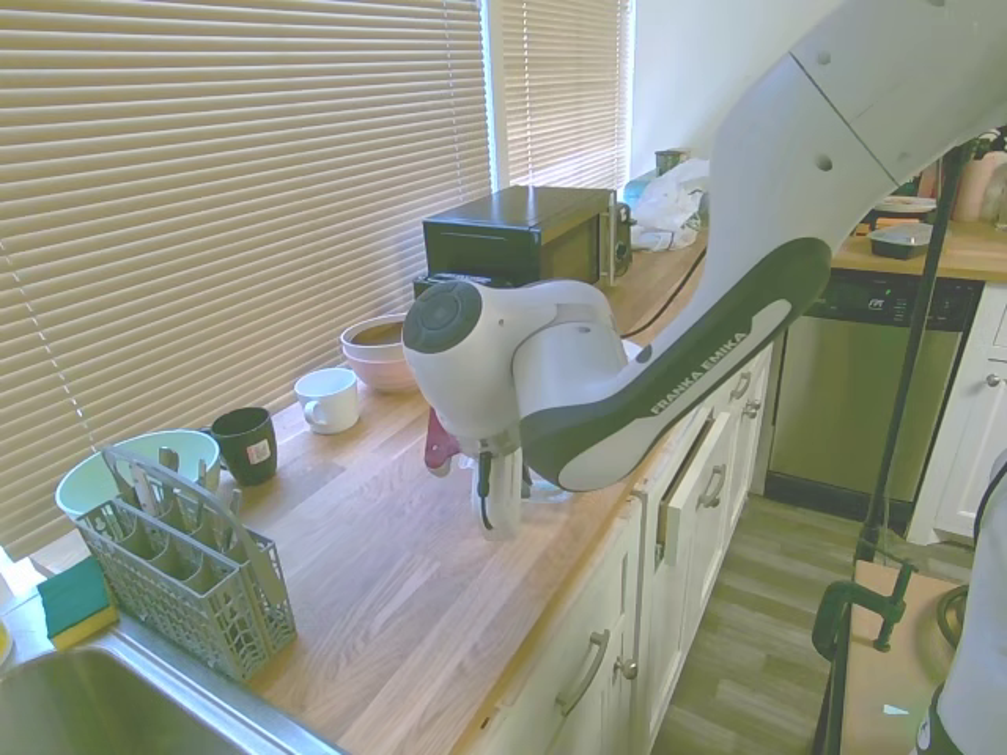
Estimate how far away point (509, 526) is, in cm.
60.9
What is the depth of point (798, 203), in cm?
36.3
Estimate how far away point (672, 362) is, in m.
0.406
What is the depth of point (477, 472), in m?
0.601
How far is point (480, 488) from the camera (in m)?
0.573
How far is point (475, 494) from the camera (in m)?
0.590
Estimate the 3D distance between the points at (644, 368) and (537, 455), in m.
0.105
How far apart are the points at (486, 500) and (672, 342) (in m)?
0.254
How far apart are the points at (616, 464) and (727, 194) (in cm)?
20.1
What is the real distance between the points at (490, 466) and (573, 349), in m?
0.175
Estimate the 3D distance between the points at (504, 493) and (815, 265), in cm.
33.7
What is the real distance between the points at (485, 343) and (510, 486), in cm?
19.9
